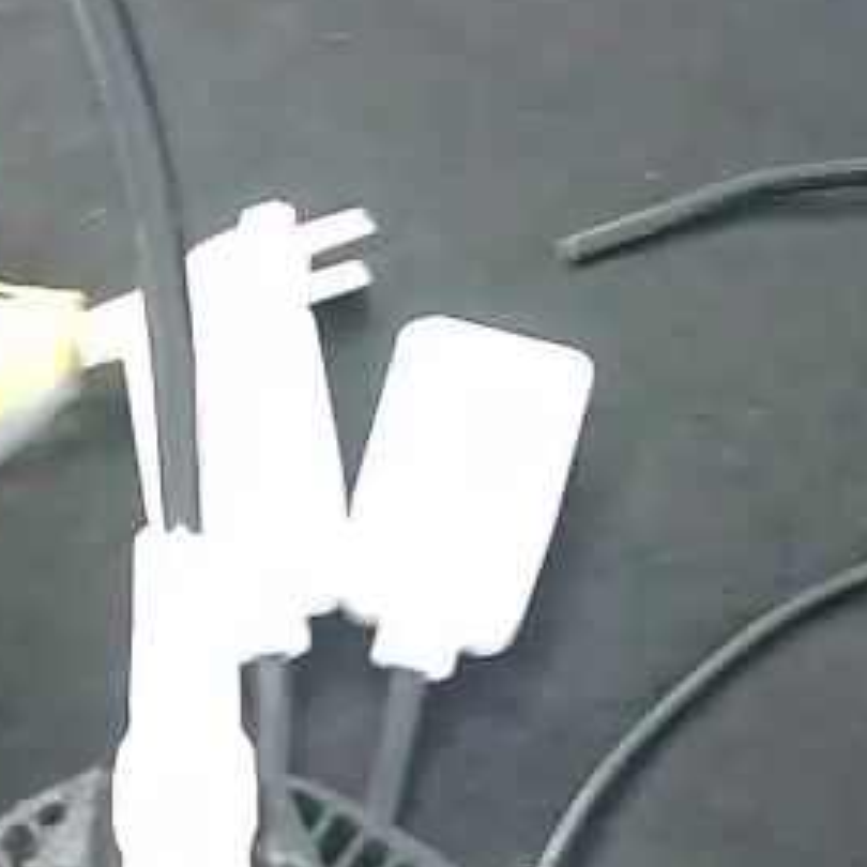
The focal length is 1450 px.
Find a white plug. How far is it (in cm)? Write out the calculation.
Location: (480, 412)
Edge pixels: (409, 669), (504, 332)
Apparent size = sqrt((504 - 409)^2 + (669 - 332)^2) = 350 px
Real size: about 5.6 cm
Depth = focal length * real size / apparent size = 1450 * 5.6 / 350 = 23.2 cm
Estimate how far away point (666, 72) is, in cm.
27.1
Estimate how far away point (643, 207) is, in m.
0.262
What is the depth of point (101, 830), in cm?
12.5
